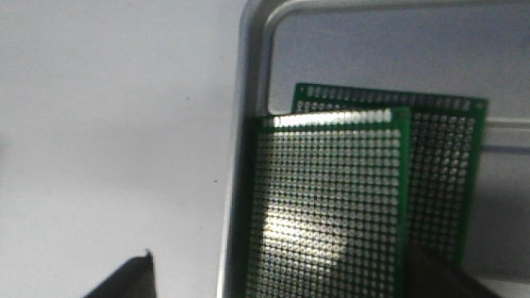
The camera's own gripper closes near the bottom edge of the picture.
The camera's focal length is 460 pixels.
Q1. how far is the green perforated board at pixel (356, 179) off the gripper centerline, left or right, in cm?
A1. right 2.2 cm

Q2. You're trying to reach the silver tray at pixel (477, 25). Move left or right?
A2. right

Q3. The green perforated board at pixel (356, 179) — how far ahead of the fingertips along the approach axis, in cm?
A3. about 2.9 cm

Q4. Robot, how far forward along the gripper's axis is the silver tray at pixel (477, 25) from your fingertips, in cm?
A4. about 5.3 cm

